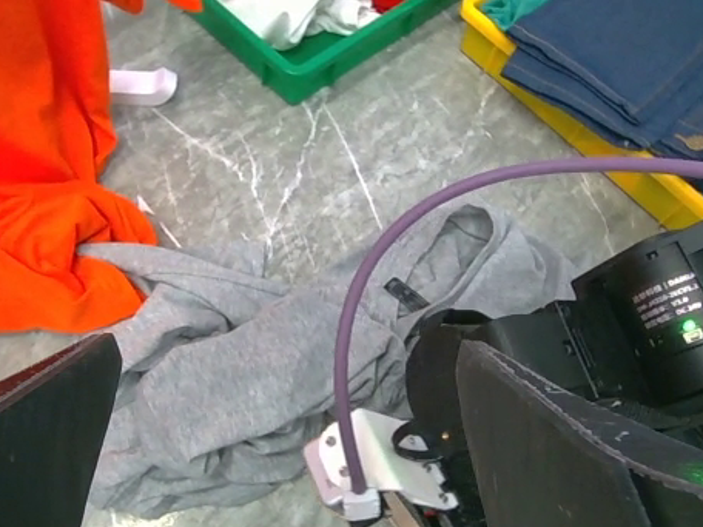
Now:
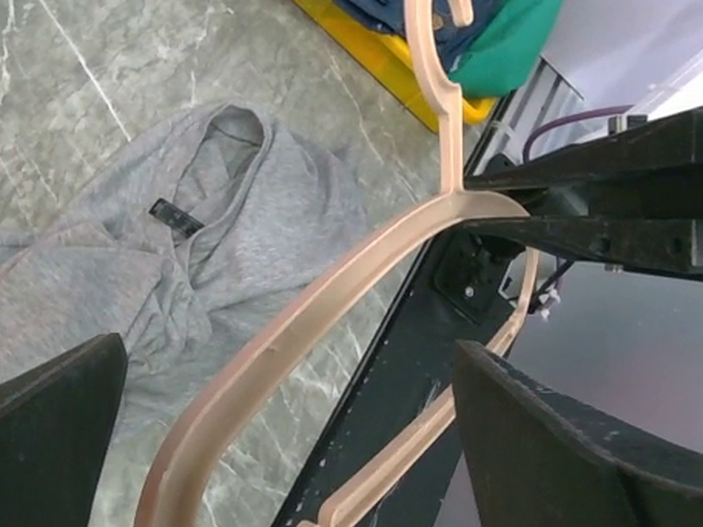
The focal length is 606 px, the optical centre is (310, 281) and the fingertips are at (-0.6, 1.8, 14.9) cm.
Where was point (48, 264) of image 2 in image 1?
[303, 310]
